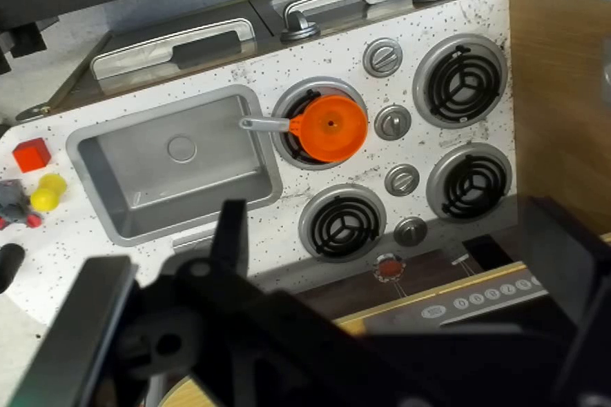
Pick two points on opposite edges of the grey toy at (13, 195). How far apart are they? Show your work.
Physical size ≈ 5.4 cm
Endpoints: (10, 179), (18, 222)
Size in the image = √((18 - 10)² + (222 - 179)²) = 44 px
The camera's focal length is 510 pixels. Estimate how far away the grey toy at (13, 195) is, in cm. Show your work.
Depth = focal length · physical size / size in the image = 510 · 5.4 / 44 = 62.6 cm
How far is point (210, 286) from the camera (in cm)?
10.7
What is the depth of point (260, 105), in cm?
65.2
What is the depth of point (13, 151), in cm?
60.5
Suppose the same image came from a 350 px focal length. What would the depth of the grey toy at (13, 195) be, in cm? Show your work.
Depth = focal length · physical size / size in the image = 350 · 5.4 / 44 = 43.0 cm
